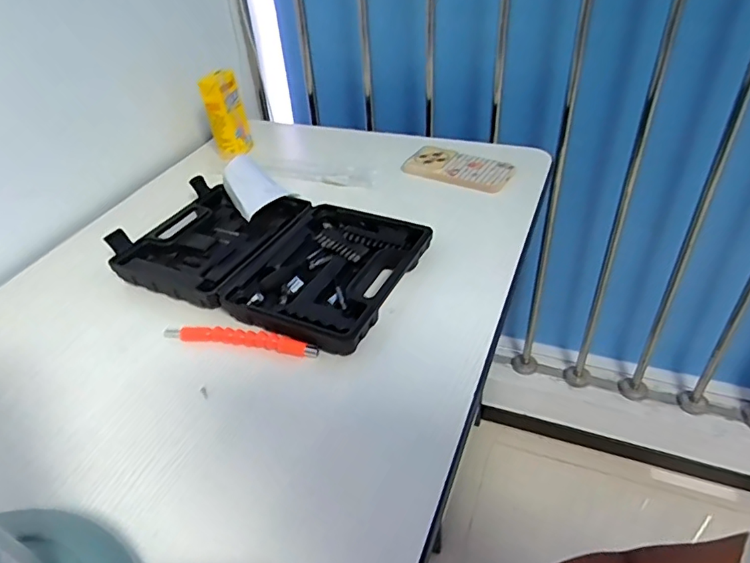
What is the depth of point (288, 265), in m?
0.610
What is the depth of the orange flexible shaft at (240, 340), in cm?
53.0
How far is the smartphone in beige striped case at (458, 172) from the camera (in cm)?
77.8
